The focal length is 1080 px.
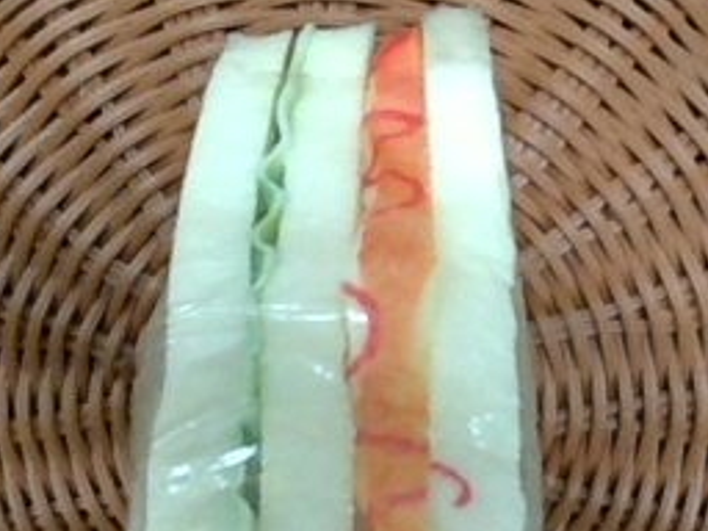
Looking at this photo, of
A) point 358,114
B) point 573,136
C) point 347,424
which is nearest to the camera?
point 347,424

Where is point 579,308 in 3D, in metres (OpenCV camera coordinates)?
(0.045, 0.009, 0.212)

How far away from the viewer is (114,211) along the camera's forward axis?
0.709ft

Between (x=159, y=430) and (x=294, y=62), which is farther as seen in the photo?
(x=294, y=62)

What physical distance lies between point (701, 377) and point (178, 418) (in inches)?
4.46

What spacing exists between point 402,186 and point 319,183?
0.012 meters

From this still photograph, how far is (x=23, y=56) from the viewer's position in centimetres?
21.2

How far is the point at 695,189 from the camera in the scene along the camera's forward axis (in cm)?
20.5

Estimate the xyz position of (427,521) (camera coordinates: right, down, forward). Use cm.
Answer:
(0.9, 3.2, 13.3)

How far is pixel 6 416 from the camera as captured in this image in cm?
22.1

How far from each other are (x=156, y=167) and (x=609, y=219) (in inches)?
3.54

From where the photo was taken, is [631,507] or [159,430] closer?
[159,430]

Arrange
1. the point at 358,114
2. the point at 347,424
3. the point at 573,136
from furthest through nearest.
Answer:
the point at 573,136 → the point at 358,114 → the point at 347,424

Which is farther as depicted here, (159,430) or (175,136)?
(175,136)

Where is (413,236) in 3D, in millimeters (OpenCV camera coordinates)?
(8, -4, 150)

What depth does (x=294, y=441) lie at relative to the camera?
13.8 cm

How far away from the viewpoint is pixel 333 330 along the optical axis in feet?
0.471

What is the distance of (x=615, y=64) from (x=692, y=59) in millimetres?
15

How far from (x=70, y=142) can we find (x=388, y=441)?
10.8 centimetres

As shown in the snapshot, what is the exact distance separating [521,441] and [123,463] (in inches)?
4.18

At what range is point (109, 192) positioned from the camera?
0.216 meters

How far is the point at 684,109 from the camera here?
0.205m

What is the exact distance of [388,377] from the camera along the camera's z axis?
0.141 metres
